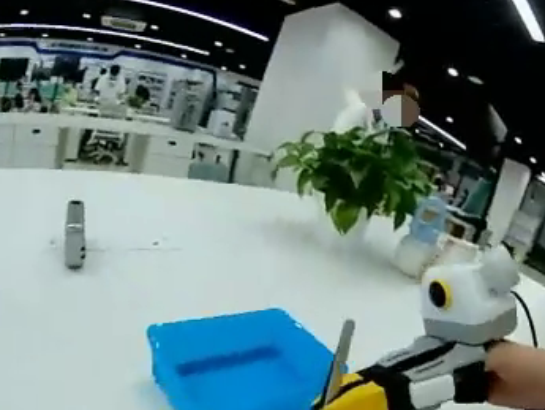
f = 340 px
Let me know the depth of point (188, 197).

94.8 centimetres.

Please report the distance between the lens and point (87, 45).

494.6 centimetres.

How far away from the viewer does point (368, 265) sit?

77.5 centimetres.

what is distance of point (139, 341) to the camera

32.9 centimetres.

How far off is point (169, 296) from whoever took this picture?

43.4 centimetres.

